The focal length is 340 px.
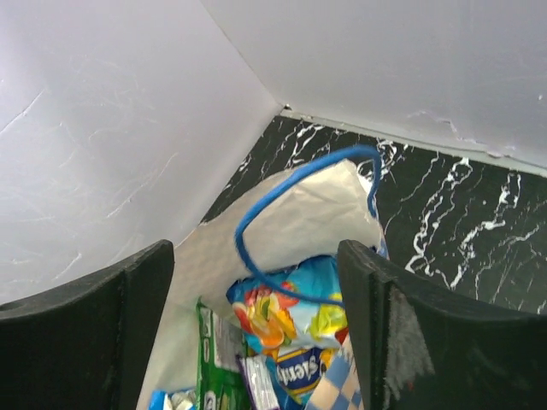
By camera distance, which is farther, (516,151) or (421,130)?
(421,130)

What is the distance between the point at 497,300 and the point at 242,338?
273 mm

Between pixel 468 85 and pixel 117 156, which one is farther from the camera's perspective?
pixel 117 156

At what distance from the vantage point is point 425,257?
40.1cm

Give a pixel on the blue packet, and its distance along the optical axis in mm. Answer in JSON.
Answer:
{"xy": [291, 317], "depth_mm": 304}

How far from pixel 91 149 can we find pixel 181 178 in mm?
162

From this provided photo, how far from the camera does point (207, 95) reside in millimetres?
604

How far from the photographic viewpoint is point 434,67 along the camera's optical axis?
37.6 centimetres

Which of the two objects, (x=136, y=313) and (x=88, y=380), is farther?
(x=136, y=313)

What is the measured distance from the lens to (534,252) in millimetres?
346

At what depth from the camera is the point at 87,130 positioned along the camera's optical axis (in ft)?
1.636

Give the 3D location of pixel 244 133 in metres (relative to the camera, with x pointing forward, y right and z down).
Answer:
(0.682, -0.061, -0.151)

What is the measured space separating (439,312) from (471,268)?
1.191ft

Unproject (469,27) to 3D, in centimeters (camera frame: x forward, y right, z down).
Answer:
(31.4, 18.5, -17.0)

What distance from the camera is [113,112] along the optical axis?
513mm

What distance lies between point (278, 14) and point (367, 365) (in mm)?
480

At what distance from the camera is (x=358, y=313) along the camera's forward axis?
0.115 m

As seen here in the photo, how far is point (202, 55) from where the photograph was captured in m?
0.573
